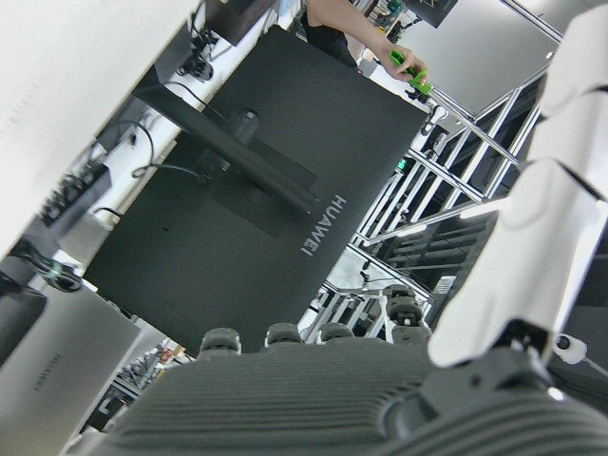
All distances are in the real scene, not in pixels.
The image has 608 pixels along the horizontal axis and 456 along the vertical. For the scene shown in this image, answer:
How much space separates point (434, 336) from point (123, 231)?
2.143 ft

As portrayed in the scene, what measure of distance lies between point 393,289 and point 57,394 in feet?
2.320

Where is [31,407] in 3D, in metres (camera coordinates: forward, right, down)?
(0.716, -0.447, 0.288)

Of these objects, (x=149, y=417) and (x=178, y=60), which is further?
(x=178, y=60)

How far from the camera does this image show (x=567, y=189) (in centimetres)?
10.2

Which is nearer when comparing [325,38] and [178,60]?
[178,60]

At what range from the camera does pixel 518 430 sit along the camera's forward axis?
82 mm

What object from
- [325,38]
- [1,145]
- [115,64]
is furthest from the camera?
[325,38]

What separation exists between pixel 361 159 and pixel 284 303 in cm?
26.1

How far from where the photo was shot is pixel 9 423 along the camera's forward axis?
2.333 feet

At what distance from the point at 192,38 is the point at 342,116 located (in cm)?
29.7

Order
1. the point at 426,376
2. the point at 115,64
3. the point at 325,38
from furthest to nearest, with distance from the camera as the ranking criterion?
the point at 325,38, the point at 115,64, the point at 426,376

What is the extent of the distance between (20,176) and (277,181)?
309 millimetres

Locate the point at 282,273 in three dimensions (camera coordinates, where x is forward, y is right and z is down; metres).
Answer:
(0.670, -0.035, 0.064)

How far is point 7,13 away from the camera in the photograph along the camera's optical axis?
303mm

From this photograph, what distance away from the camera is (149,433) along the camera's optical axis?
97mm

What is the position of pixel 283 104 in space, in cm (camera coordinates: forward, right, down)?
(73.5, -3.6, -21.2)

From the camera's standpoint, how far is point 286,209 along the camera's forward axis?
0.690 meters

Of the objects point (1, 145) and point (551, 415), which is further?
point (1, 145)

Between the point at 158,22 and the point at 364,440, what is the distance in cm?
51.0

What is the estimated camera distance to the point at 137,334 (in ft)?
2.457

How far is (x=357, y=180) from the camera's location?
0.703m

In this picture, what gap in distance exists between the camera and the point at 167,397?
10.8cm
